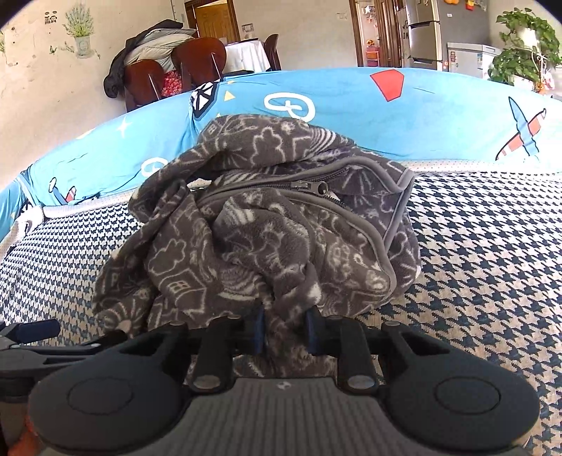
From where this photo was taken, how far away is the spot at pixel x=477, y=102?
approx. 33.1 cm

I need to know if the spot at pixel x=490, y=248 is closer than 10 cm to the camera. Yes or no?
no

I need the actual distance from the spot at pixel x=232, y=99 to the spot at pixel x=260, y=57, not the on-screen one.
approx. 160.5 cm

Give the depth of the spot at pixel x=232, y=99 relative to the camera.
approx. 40.9 cm

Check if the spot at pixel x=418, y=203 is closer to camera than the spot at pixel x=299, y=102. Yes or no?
yes

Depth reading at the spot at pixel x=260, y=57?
approx. 156.5 cm

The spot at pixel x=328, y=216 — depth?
approx. 16.9 cm

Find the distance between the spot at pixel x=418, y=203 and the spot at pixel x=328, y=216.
approx. 22.0 cm

